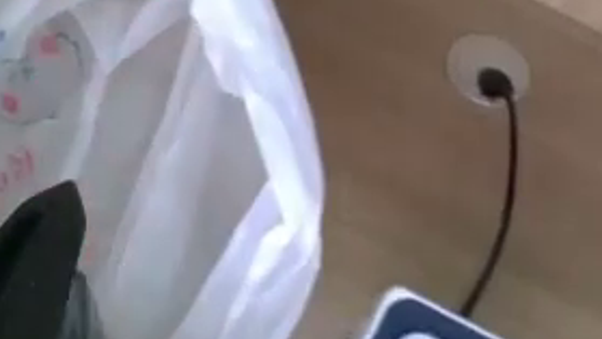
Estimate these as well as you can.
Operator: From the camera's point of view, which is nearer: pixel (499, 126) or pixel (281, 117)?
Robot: pixel (281, 117)
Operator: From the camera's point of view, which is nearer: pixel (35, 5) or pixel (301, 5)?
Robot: pixel (35, 5)
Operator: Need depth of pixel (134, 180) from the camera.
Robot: 39.3 cm
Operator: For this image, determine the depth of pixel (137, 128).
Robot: 41.0 cm
